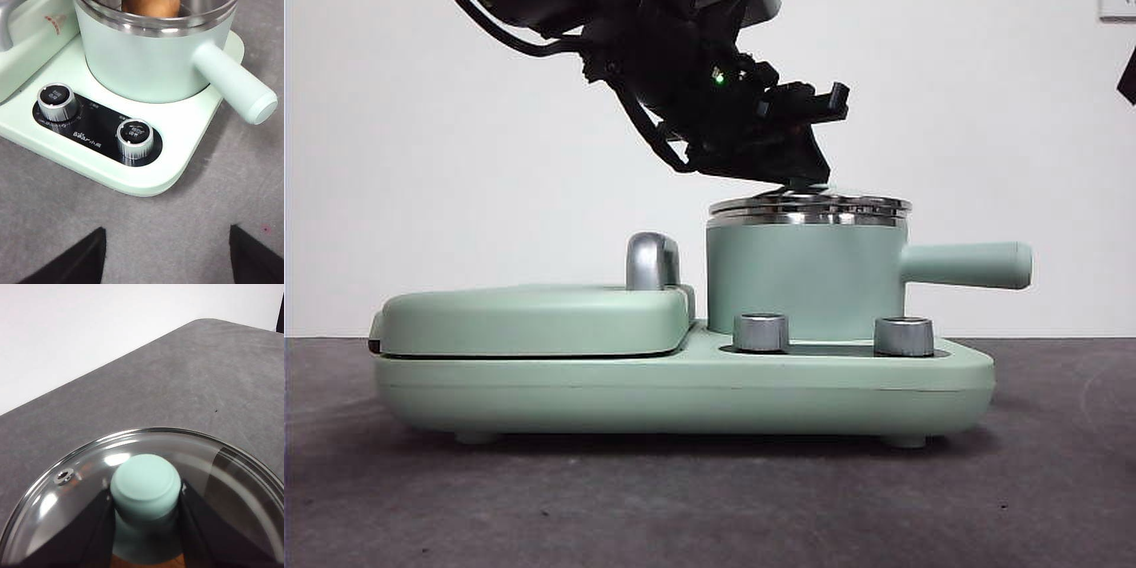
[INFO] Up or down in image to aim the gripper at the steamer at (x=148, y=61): up
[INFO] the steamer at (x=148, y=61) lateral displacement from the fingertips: left 0.7 inches
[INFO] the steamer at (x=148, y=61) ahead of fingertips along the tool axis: 7.2 inches
